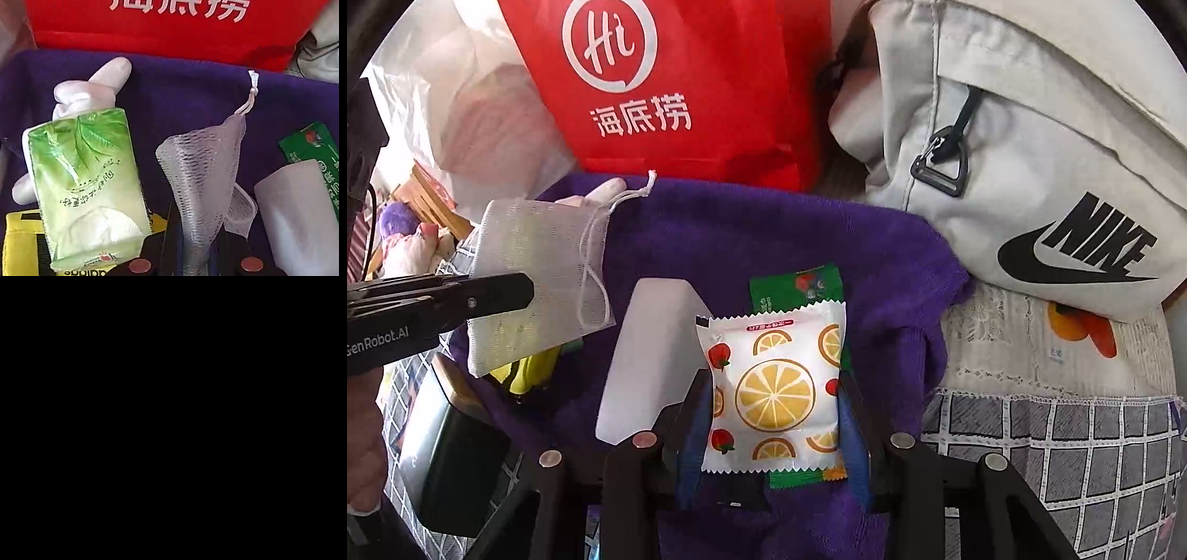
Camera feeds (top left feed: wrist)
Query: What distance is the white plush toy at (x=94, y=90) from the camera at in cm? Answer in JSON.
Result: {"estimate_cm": 16.5}
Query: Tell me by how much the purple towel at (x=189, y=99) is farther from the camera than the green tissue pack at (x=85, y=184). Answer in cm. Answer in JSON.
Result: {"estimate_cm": 10.2}
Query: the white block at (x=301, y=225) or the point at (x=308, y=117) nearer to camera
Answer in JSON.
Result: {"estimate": "white block at (x=301, y=225)"}
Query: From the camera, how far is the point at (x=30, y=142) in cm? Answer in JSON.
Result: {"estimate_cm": 13.2}
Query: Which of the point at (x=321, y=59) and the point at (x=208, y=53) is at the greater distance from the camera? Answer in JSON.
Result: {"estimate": "point at (x=321, y=59)"}
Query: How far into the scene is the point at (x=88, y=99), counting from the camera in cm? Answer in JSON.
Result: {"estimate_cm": 15.5}
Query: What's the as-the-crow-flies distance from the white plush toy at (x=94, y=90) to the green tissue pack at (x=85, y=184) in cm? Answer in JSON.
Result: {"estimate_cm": 6.4}
